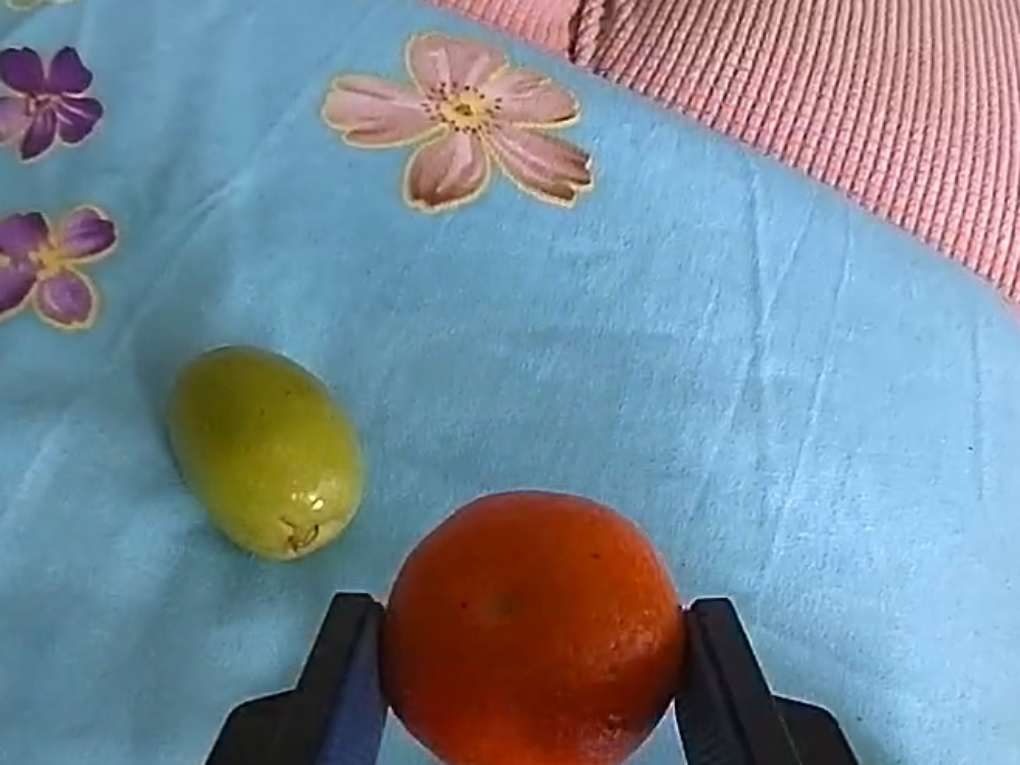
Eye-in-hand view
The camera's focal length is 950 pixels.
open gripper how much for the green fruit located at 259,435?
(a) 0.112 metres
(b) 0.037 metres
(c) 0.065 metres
(b)
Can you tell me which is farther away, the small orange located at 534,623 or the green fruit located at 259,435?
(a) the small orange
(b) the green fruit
(b)
